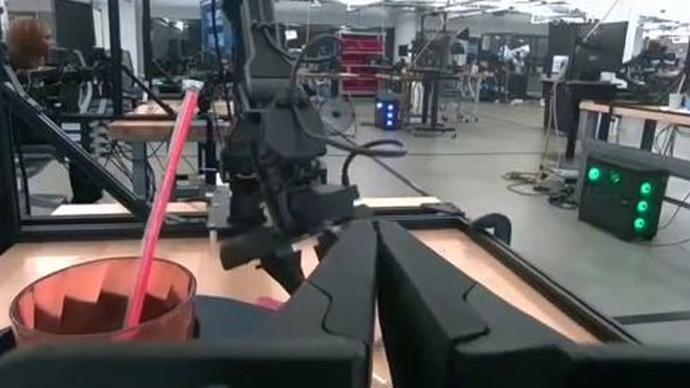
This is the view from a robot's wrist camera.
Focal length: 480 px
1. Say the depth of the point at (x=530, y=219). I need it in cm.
Around 273.6 centimetres
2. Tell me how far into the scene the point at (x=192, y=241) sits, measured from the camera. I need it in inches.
Around 26.9 inches
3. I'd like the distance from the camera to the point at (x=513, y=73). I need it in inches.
Around 178.1 inches
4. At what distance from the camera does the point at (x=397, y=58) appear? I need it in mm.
Around 4400 millimetres
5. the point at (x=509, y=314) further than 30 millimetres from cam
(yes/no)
Yes
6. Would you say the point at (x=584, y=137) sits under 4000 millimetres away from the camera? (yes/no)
Yes
